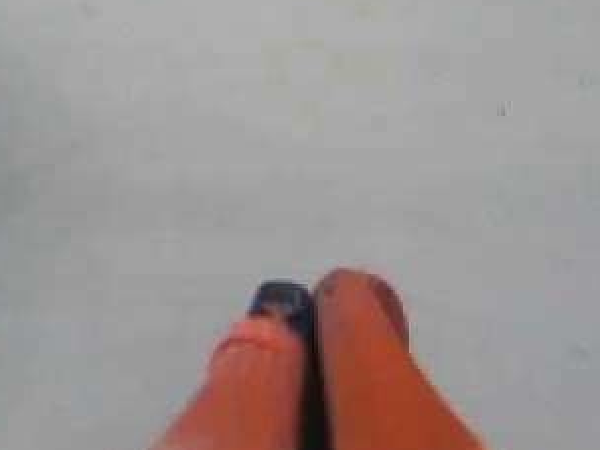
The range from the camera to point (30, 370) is 33.3 centimetres.
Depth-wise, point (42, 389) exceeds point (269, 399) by 23.8 centimetres.
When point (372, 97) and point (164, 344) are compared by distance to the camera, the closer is point (164, 344).
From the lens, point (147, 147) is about 40.6 centimetres away.
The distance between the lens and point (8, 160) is 40.6 centimetres.
